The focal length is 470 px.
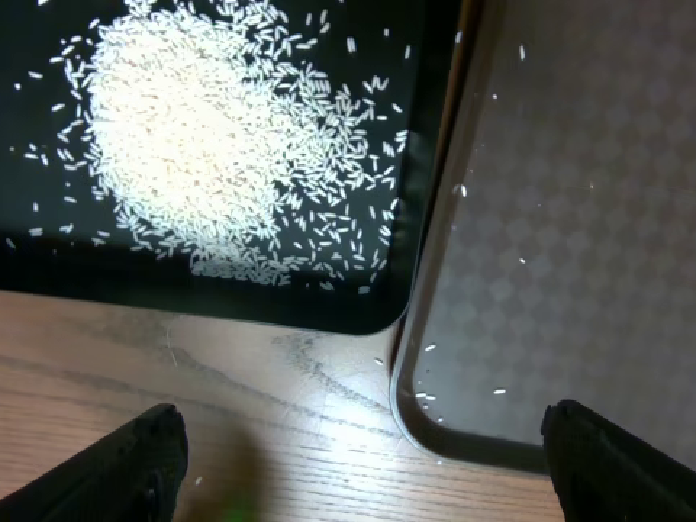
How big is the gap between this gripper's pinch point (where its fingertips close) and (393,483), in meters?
0.23

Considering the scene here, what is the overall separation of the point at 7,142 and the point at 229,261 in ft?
0.43

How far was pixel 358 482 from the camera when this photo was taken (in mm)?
296

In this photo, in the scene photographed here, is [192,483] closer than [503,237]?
No

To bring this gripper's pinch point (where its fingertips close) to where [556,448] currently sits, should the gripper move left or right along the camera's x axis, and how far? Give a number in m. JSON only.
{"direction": "right", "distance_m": 0.036}

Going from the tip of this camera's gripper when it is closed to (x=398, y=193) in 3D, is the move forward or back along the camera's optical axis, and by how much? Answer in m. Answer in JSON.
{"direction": "forward", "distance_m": 0.160}

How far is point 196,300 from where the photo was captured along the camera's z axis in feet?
0.81

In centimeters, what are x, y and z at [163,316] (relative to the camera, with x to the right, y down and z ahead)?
(-10.6, 3.2, 27.2)

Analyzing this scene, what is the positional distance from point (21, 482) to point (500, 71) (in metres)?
0.37

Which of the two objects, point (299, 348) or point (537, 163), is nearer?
point (537, 163)

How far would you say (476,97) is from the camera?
0.24 metres

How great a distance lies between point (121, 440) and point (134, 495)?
0.01 metres

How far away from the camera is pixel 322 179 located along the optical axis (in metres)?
0.25

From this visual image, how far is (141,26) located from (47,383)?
0.21 meters

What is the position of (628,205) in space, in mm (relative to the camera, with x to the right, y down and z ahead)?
(156, -31, 256)

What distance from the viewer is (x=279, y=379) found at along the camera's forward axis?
0.924ft

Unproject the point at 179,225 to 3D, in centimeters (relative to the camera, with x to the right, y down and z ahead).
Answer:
(-9.2, -1.9, 25.9)

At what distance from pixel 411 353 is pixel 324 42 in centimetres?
17.5

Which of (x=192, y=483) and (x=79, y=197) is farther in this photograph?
(x=192, y=483)

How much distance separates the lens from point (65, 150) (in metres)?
0.25

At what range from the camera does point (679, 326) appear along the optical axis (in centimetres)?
27.2

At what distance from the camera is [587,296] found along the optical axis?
0.878ft

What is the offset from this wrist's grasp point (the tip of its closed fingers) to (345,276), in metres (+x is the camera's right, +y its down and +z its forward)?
(-0.003, -0.025, 0.170)

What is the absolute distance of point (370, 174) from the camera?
25.3 cm

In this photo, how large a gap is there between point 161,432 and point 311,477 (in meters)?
0.23
